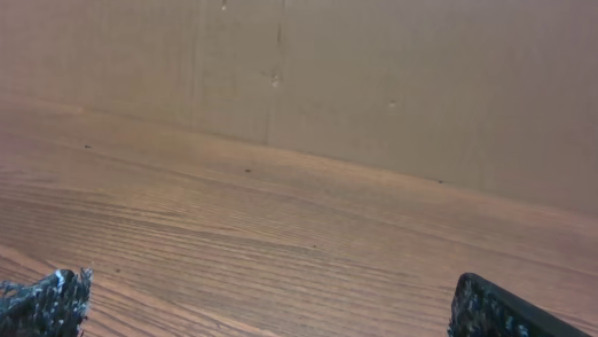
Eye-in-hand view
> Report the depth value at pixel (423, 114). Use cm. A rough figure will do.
58 cm
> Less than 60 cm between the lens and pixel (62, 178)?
yes
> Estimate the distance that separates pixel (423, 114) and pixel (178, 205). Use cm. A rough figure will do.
39 cm
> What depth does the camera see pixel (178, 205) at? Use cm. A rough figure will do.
45 cm
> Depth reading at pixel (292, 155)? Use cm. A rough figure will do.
63 cm
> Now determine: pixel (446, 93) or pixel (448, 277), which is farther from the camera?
pixel (446, 93)
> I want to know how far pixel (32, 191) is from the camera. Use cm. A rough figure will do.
43 cm
